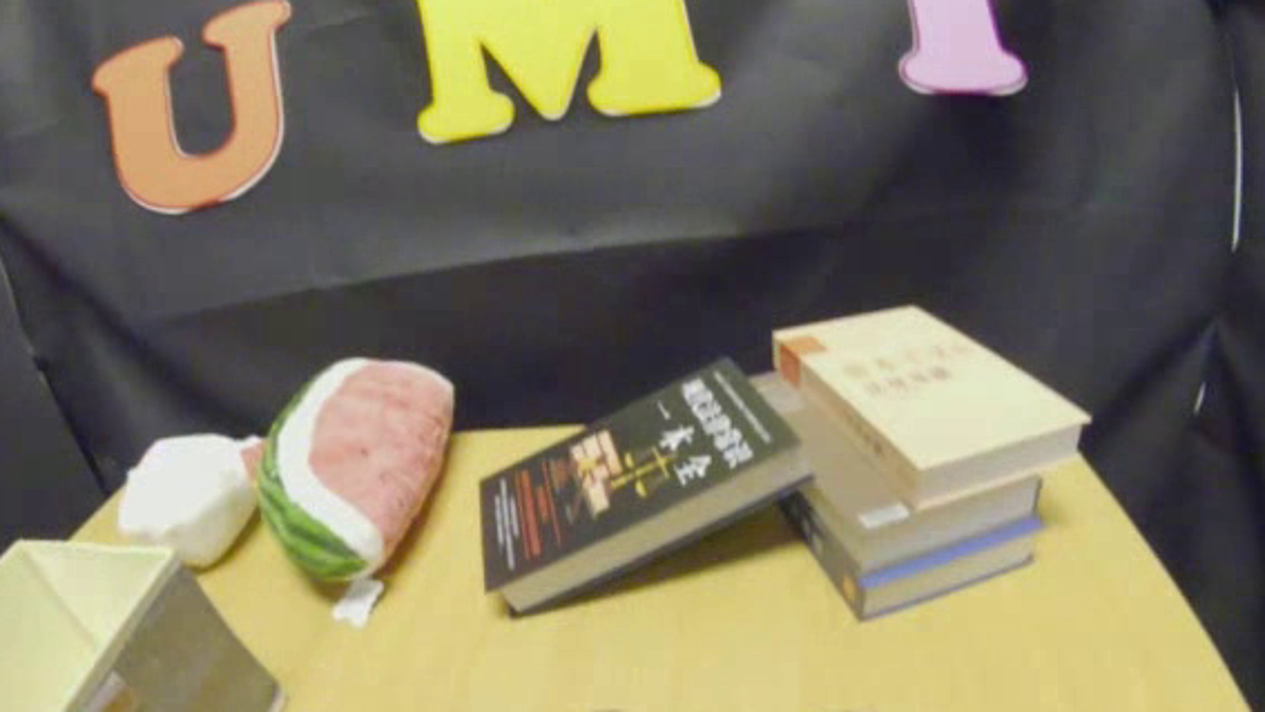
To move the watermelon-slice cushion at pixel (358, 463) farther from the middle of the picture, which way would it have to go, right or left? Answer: left
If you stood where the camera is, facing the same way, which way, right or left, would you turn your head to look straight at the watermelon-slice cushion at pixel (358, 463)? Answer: left
